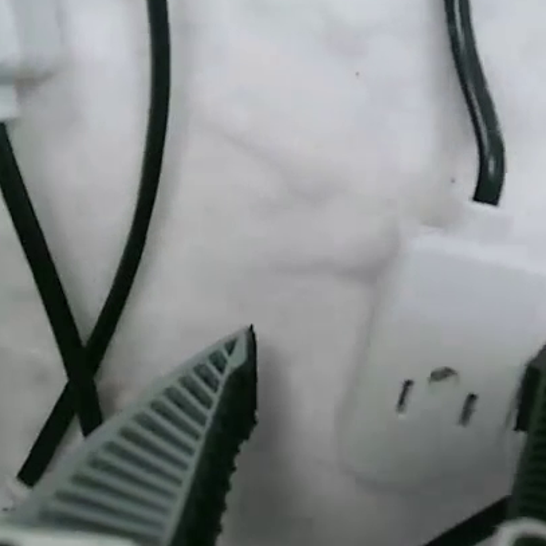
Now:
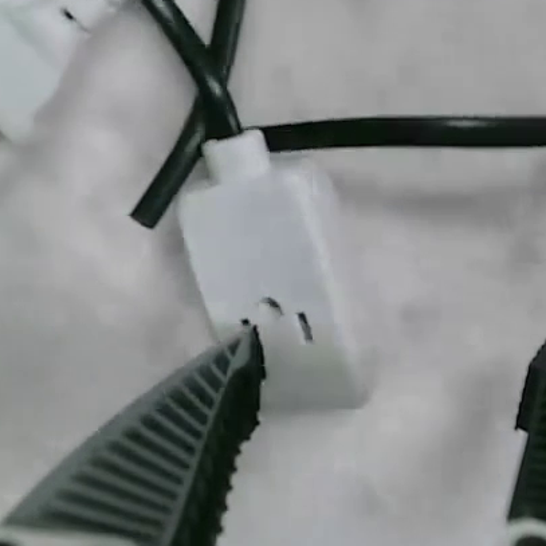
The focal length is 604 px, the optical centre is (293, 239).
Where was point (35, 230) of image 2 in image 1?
out of view
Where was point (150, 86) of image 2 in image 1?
hidden
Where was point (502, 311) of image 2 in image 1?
out of view
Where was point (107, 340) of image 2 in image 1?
out of view
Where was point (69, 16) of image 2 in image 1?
hidden
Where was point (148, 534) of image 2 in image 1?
on the gripper
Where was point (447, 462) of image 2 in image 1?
out of view
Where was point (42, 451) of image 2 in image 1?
out of view
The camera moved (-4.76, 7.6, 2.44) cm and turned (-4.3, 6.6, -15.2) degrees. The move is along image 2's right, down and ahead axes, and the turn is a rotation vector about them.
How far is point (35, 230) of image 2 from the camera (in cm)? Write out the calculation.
In image 1: out of view, so can't triangulate
Depth ≈ 13.7 cm
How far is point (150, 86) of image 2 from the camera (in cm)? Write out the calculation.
In image 1: hidden, so can't triangulate
Depth ≈ 12.6 cm
